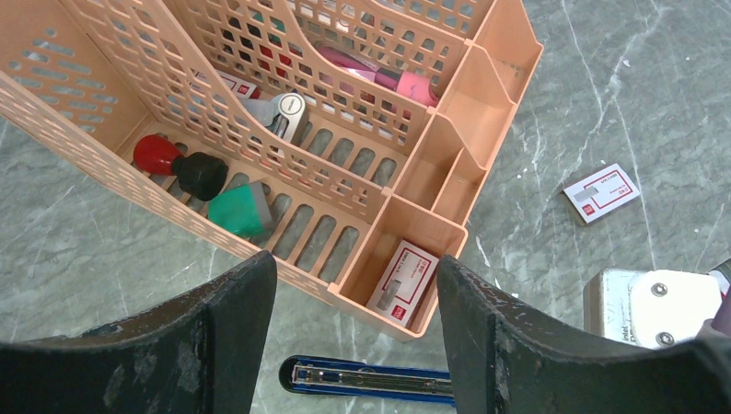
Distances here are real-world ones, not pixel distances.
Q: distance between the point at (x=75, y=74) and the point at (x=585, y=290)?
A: 37.6 cm.
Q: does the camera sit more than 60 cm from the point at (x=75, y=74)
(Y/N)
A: N.
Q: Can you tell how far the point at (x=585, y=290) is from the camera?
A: 18.3 cm.
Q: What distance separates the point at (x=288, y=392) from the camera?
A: 32.0 cm.
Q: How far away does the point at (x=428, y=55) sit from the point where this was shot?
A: 37.6 cm.
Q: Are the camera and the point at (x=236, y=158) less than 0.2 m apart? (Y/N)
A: N.
